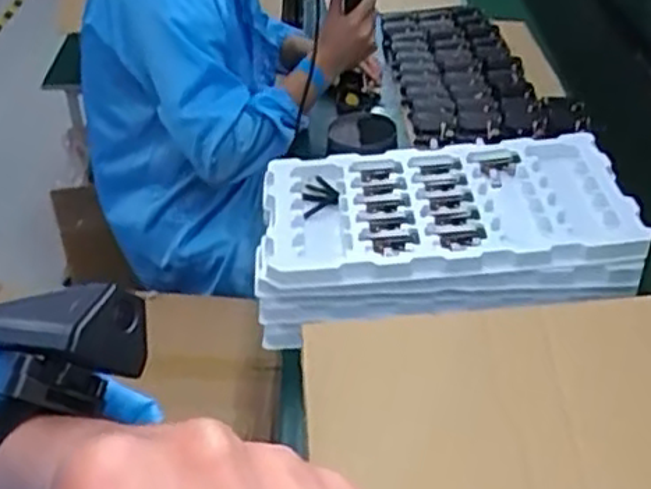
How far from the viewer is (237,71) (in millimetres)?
1352

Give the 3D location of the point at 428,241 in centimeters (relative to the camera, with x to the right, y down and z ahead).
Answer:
(11.7, -0.3, 93.5)

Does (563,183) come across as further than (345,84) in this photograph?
No

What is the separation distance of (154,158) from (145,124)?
0.064 meters

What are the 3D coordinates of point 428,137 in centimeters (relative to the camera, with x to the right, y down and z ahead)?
(16.7, -17.4, 132.4)

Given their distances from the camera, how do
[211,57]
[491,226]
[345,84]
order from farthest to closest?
[345,84], [211,57], [491,226]

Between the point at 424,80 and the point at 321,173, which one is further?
the point at 424,80

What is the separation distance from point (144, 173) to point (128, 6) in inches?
11.70

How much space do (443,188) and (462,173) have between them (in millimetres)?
40

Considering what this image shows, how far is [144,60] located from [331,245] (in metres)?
0.571

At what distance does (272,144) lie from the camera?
133.5 cm

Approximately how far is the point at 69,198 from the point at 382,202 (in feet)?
4.193

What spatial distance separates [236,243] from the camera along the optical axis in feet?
4.741

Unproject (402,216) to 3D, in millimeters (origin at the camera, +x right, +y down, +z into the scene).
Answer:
(92, -34, 981)

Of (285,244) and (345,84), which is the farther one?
(345,84)

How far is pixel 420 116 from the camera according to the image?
1.331m

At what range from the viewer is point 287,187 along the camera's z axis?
1057mm

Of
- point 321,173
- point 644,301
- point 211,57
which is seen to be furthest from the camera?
point 211,57

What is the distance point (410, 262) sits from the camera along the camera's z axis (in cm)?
90.4

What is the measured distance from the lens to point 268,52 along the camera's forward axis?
5.208ft

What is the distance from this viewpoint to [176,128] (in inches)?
53.94

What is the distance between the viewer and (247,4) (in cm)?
146.1

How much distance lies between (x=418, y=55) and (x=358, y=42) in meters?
0.231
